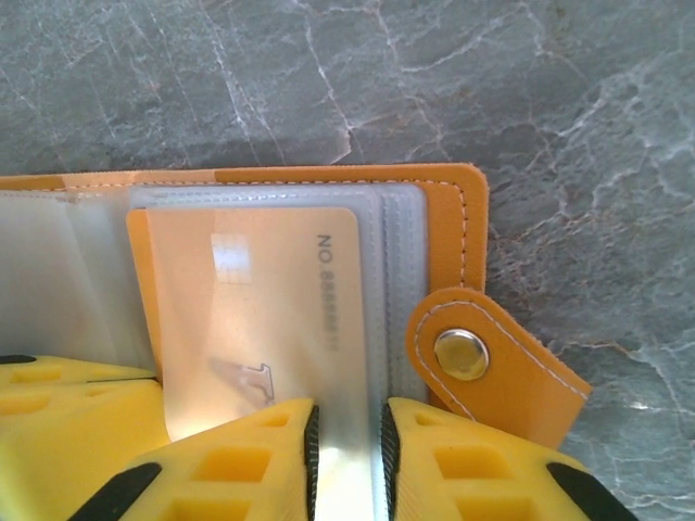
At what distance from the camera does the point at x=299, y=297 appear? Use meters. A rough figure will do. 0.09 meters
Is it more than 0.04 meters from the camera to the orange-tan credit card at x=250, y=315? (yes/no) yes
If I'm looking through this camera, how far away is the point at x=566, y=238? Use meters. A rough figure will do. 0.08 meters
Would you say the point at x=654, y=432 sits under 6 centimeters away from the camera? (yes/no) no
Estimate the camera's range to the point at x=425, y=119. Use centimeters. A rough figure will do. 8 centimeters
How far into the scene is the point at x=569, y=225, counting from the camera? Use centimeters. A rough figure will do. 8 centimeters
